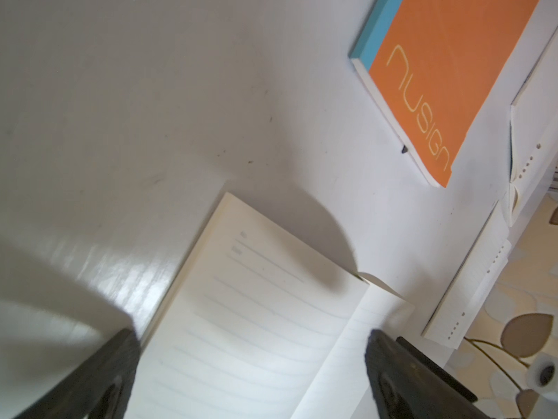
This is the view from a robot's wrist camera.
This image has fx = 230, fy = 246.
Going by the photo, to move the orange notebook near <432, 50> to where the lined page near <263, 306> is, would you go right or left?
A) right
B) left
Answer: B) left
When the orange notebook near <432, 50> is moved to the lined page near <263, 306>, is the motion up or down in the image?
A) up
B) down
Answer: B) down
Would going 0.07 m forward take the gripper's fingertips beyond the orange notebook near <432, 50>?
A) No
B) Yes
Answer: A) No
